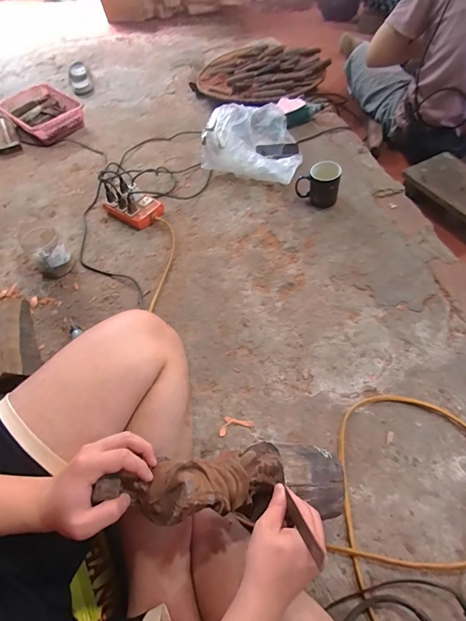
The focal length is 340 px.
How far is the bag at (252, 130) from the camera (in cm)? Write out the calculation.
Opposite edges: (201, 155), (302, 155)
True size ≈ 32.2 cm
Apparent size = 302 − 201 = 101 px
Distance from the camera = focal length × true size ÷ apparent size = 340 × 32.2 ÷ 101 = 108.4 cm
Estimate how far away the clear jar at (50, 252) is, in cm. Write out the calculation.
Opposite edges: (33, 229), (62, 276)
True size ≈ 14.8 cm
Apparent size = √((62 − 33)² + (276 − 229)²) = 55 px
Distance from the camera = focal length × true size ÷ apparent size = 340 × 14.8 ÷ 55 = 91.5 cm
